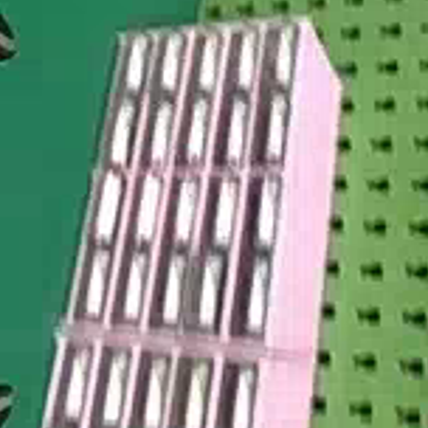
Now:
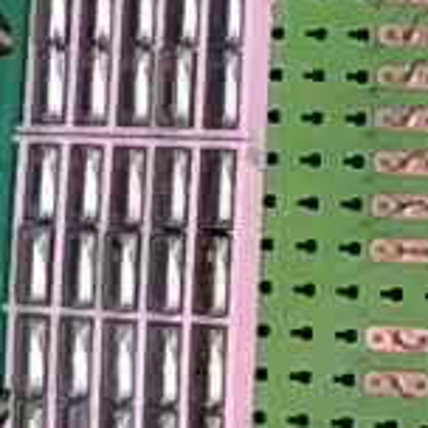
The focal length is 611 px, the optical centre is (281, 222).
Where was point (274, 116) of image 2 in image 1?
[329, 312]
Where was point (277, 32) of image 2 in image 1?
[336, 224]
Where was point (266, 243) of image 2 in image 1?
out of view
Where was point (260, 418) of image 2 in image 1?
out of view
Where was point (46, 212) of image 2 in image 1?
[72, 414]
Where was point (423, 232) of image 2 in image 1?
out of view
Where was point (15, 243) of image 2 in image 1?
out of view
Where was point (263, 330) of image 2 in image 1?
out of view
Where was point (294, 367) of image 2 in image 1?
out of view
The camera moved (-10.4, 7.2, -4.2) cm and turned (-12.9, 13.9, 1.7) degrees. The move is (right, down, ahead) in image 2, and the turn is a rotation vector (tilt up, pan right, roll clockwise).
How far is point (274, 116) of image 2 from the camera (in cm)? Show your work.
In image 1: (329, 312)
Lens distortion: small
Without the rotation = (329, 312) rotated by (12.9, -13.9, -1.7) degrees = (180, 174)
Shift in x = 180 - 274 = -94 px
Pixels from centre = 180 - 281 = -101 px
Depth = (focal length * move right - pixels from centre * move ahead) / shift = (611 * (-10.4) - (-101) * (-4.2)) / (-94) = (-6354.4 - 424.2) / (-94) = -6778.6 / (-94) = 72.1 cm
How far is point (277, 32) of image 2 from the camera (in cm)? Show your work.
In image 1: (336, 224)
Lens distortion: small
Without the rotation = (336, 224) rotated by (12.9, -13.9, -1.7) degrees = (184, 84)
Shift in x = 184 - 277 = -93 px
Pixels from centre = 184 - 281 = -97 px
Depth = (focal length * move right - pixels from centre * move ahead) / shift = (611 * (-10.4) - (-97) * (-4.2)) / (-93) = (-6354.4 - 407.4) / (-93) = -6761.8 / (-93) = 72.7 cm
